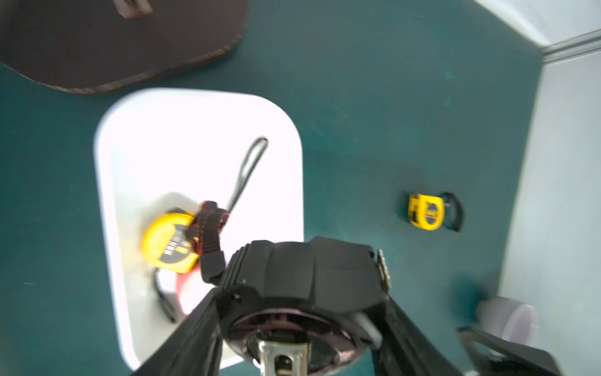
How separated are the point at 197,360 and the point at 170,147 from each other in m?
0.209

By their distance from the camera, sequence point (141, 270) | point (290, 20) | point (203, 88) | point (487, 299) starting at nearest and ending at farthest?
point (141, 270)
point (203, 88)
point (290, 20)
point (487, 299)

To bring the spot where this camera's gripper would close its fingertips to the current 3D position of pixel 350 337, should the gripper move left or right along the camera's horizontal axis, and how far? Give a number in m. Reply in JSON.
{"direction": "right", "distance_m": 0.018}

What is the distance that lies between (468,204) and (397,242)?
187 millimetres

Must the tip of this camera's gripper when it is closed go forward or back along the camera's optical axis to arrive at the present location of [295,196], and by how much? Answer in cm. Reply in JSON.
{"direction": "forward", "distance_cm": 12.6}

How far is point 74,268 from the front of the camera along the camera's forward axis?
0.677ft

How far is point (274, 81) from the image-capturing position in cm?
25.5

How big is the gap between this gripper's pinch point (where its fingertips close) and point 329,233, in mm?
219

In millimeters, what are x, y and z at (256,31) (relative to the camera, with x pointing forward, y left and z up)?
(242, 47, 162)

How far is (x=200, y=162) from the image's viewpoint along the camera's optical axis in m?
0.236

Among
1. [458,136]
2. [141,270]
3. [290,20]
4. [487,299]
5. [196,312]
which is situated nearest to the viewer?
[196,312]

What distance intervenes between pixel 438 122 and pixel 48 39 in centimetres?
48.4

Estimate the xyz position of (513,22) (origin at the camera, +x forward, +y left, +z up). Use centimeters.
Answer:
(39.9, -41.2, 28.5)

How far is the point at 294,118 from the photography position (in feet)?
0.883

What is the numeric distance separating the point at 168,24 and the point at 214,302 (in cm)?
23.2

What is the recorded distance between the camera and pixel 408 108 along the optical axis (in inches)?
13.19

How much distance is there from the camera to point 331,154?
294 millimetres

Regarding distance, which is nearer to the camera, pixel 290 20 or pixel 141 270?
pixel 141 270

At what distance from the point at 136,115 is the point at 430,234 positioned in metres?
0.456

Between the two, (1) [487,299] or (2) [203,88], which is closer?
(2) [203,88]

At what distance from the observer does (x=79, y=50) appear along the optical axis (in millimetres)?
177

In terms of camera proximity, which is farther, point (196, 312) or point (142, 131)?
point (142, 131)

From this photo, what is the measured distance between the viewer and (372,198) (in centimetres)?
32.9

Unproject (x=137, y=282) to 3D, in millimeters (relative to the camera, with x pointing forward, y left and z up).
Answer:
(197, 150, -87)

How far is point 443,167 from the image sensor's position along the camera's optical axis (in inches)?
14.91

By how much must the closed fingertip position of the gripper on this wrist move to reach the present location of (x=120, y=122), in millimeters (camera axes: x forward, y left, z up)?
(63, 134, 93)

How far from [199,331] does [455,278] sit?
52.6 centimetres
